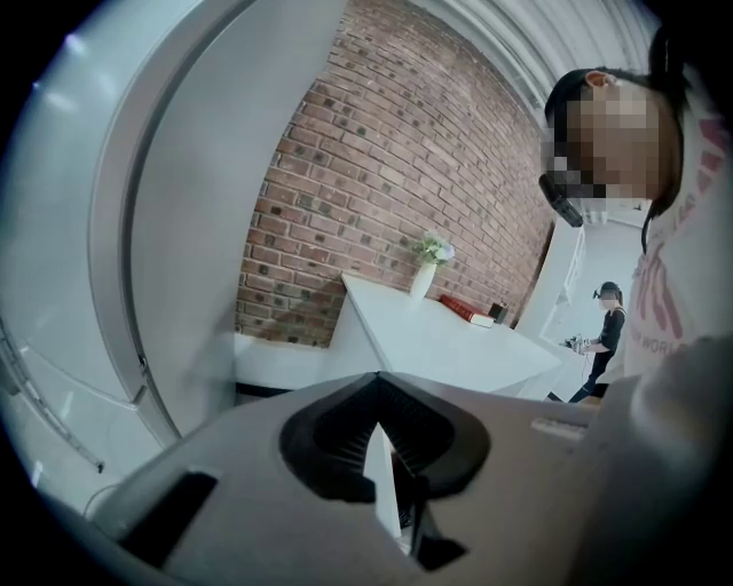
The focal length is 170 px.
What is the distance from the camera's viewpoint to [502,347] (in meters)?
0.572

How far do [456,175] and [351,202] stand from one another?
1.915ft

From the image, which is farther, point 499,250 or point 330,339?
point 499,250

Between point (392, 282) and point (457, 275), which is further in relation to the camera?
point (457, 275)

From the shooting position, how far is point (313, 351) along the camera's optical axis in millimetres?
800

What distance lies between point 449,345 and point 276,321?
0.699 m

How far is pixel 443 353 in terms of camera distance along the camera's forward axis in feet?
1.234

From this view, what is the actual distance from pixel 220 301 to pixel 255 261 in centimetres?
26.1

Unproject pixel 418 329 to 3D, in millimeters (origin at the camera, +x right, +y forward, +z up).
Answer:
(130, 469, -103)

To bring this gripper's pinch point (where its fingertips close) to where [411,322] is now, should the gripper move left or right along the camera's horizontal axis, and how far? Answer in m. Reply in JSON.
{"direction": "right", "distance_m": 0.109}

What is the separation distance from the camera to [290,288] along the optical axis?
68.8 cm

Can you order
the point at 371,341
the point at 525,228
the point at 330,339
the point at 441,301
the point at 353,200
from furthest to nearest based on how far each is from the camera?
the point at 525,228 > the point at 441,301 > the point at 330,339 > the point at 353,200 > the point at 371,341

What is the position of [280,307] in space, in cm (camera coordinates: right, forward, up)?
(-40.3, 69.9, -6.6)

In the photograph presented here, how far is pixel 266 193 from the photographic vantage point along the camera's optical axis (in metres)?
0.529

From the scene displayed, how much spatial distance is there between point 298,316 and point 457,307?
0.786m

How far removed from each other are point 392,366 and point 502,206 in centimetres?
126.4

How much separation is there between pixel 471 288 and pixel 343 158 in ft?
3.445

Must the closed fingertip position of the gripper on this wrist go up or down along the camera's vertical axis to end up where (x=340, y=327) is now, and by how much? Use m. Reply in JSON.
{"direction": "down", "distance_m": 0.083}

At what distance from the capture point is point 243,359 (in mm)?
675

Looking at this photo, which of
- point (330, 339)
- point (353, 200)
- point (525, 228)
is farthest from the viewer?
point (525, 228)

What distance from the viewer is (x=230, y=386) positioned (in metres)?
0.575

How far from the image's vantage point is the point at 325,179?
0.581m

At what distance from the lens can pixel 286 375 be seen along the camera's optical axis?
780 mm

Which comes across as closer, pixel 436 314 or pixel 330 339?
pixel 436 314

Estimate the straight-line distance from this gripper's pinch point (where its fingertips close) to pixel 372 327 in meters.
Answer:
0.263

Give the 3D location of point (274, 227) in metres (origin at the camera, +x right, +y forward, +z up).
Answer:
(-0.373, 0.583, 0.249)

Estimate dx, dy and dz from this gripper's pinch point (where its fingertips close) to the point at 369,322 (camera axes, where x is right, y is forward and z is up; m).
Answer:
(-0.015, 0.282, -0.016)
